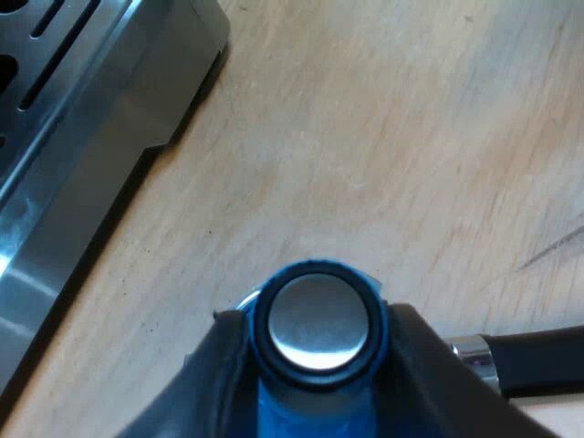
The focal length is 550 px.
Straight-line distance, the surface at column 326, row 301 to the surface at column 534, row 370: 3.7 inches.
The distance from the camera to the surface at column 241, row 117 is 9.6 inches.
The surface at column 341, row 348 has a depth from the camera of 3.9 inches.
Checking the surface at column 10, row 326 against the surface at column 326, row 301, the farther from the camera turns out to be the surface at column 10, row 326.
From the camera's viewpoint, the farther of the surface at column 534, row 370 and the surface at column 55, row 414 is the surface at column 55, row 414.
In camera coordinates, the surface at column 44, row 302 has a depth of 8.2 inches.
